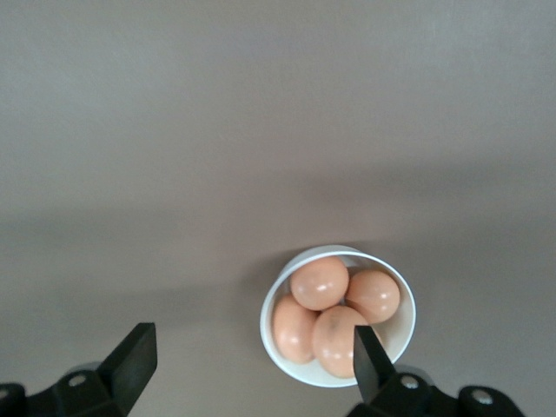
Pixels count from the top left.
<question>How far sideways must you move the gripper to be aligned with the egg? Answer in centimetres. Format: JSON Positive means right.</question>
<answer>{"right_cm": 4.0}</answer>
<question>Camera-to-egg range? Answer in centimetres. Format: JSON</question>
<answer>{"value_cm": 24.1}</answer>
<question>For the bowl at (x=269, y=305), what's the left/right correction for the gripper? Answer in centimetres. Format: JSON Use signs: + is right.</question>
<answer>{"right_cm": 0.4}</answer>
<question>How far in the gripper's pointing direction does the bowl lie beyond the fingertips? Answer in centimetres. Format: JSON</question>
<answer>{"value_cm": 9.9}</answer>
